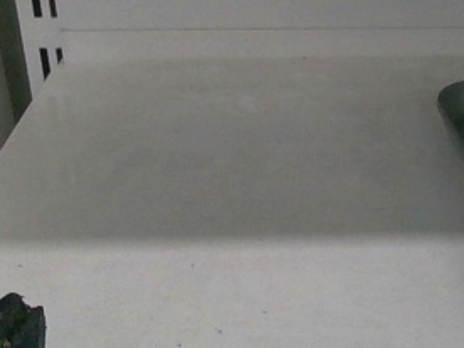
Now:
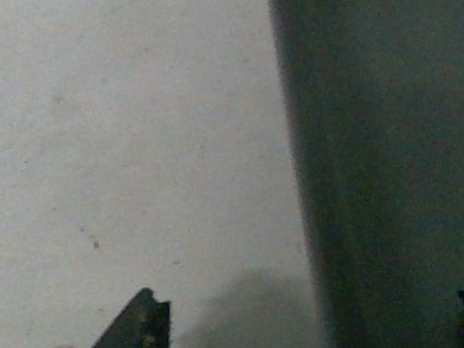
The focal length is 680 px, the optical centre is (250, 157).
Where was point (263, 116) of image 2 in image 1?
[436, 156]
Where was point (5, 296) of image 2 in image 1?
[353, 196]
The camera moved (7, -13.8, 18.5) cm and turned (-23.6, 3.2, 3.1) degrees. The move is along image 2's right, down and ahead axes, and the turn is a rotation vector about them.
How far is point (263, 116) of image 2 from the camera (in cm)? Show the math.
Same point in image 1: (436, 156)
Lens distortion: small
Corrected for the turn = (436, 156) rotated by (23.6, -3.2, -3.1) degrees = (402, -149)
Disparity in y = -149 - 116 = -265 px
Pixels from centre = -149 - 157 = -306 px
Depth = (focal length * move down - pixels from centre * move ahead) / disparity = (680 * (-13.8) - (-306) * 18.5) / (-265) = (-9384 - (-5661)) / (-265) = -3723 / (-265) = 14.0 cm
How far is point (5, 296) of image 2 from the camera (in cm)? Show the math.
Same point in image 1: (353, 196)
Lens distortion: small
Corrected for the turn = (353, 196) rotated by (23.6, -3.2, -3.1) degrees = (313, -99)
Disparity in y = -99 - 296 = -395 px
Pixels from centre = -99 - 157 = -256 px
Depth = (focal length * move down - pixels from centre * move ahead) / disparity = (680 * (-13.8) - (-256) * 18.5) / (-395) = (-9384 - (-4736)) / (-395) = -4648 / (-395) = 11.8 cm
